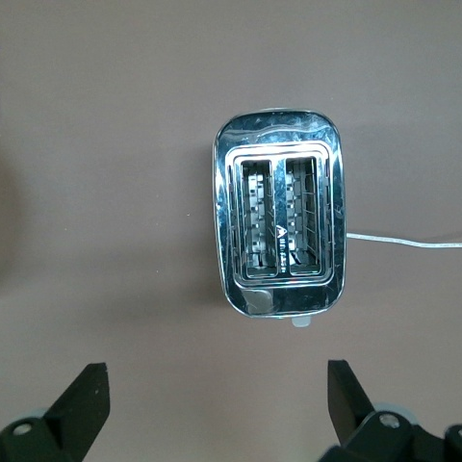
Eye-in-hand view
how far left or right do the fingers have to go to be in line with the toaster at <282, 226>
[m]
Should be 0.060 m right.
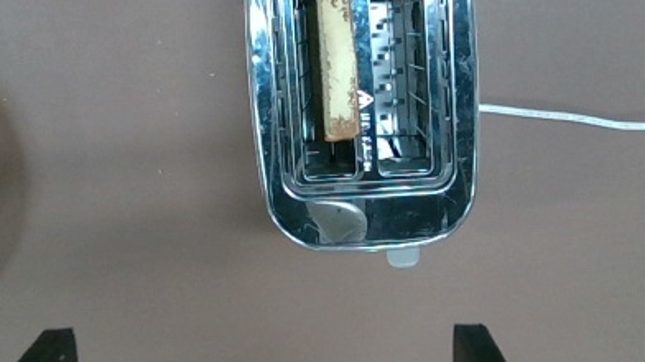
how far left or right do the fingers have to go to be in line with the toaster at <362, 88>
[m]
Should be 0.050 m right.
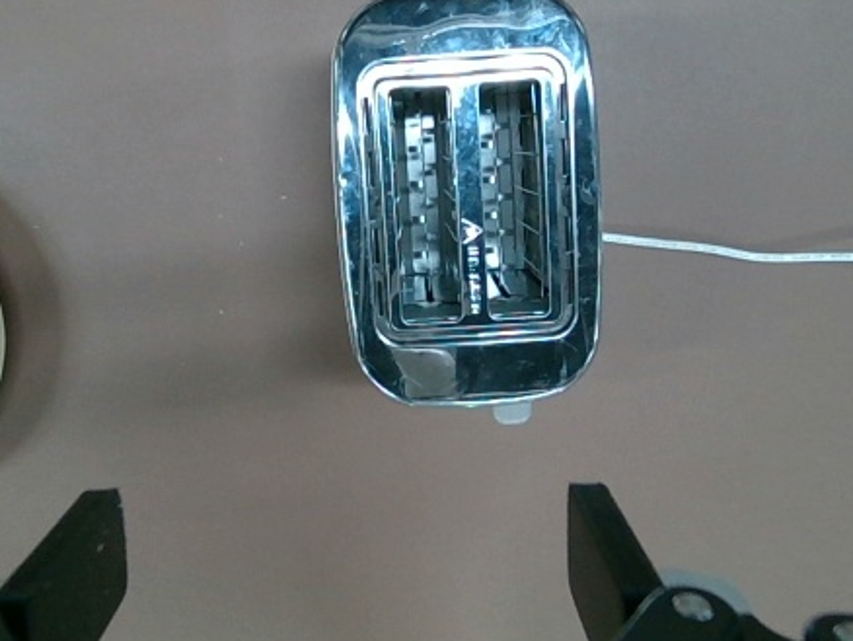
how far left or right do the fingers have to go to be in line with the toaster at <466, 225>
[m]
Should be 0.054 m right.
